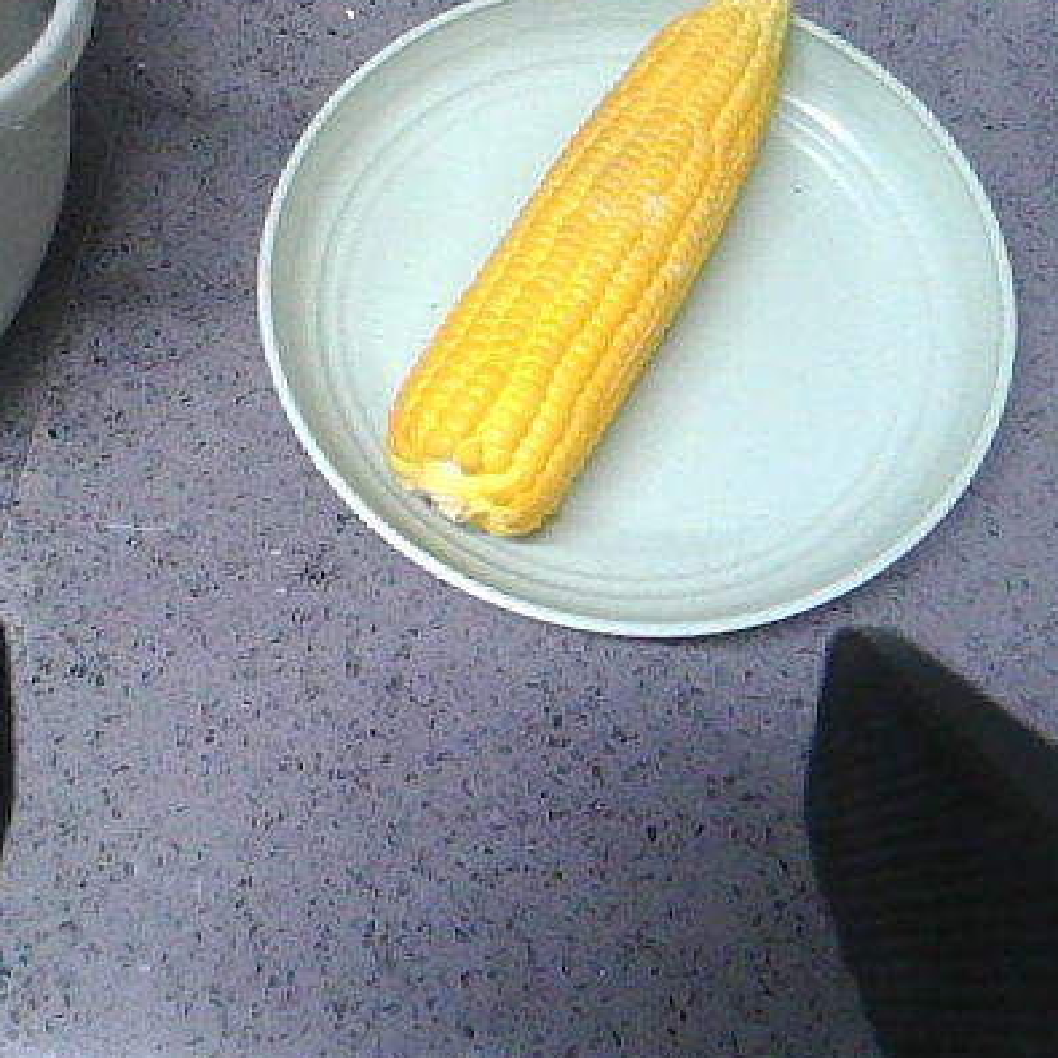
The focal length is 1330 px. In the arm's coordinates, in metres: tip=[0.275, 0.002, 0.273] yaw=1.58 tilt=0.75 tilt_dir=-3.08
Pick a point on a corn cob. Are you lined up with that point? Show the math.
Corn cob: pixel (507, 405)
Where the gripper would land if lowered vertically: (447, 847)
Offset right in the picture ≈ 0.014 m
Offset up in the picture ≈ 0.094 m
Picture right, in the arm's axes = (cos(yaw), sin(yaw)) = (cos(1.58), sin(1.58)) = (-0.009, 1.000)
Picture up, in the arm's axes = (-sin(yaw), cos(yaw)) = (-1.000, -0.009)
Move = offset right × picture right + offset up × picture up = 0.014 × (-0.009, 1.000) + 0.094 × (-1.000, -0.009) = (-0.094, 0.013) m
Goal = tip + move = (0.275, 0.002) + (-0.094, 0.013) = (0.181, 0.015) m
Distance to move = √((-0.094)² + 0.013²) = 0.095 m
Lined up (within 0.02 m)? 0.095 ≥ 0.02, so no
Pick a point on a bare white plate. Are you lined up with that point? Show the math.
Bare white plate: pixel (810, 419)
Where the gripper would land if lowered vertically: (447, 847)
Offset right in the picture ≈ 0.094 m
Offset up in the picture ≈ 0.107 m
Picture right, in the arm's axes = (cos(yaw), sin(yaw)) = (cos(1.58), sin(1.58)) = (-0.009, 1.000)
Picture up, in the arm's axes = (-sin(yaw), cos(yaw)) = (-1.000, -0.009)
Move = offset right × picture right + offset up × picture up = 0.094 × (-0.009, 1.000) + 0.107 × (-1.000, -0.009) = (-0.108, 0.093) m
Goal = tip + move = (0.275, 0.002) + (-0.108, 0.093) = (0.167, 0.095) m
Distance to move = √((-0.108)² + 0.093²) = 0.143 m
Lined up (within 0.02 m)? 0.143 ≥ 0.02, so no
